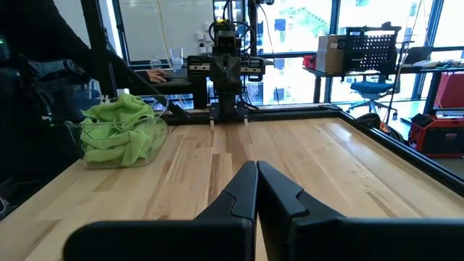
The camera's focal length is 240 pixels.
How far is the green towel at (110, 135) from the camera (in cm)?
49.2
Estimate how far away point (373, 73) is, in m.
2.348
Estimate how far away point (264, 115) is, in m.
0.772
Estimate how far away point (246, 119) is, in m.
0.746
